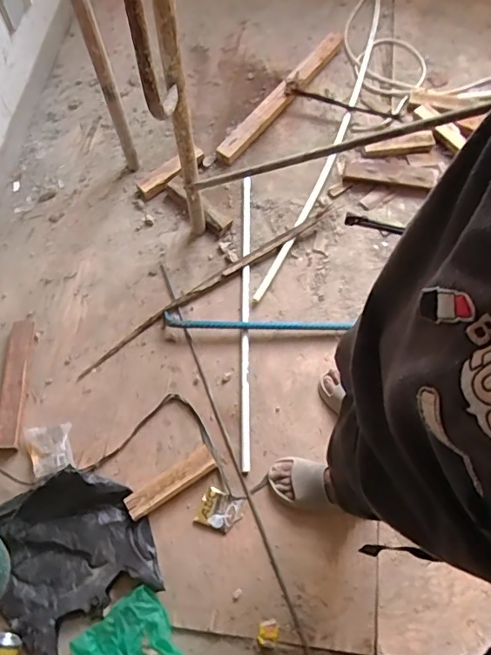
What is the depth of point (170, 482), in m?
1.21
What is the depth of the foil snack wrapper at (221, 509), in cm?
122.8
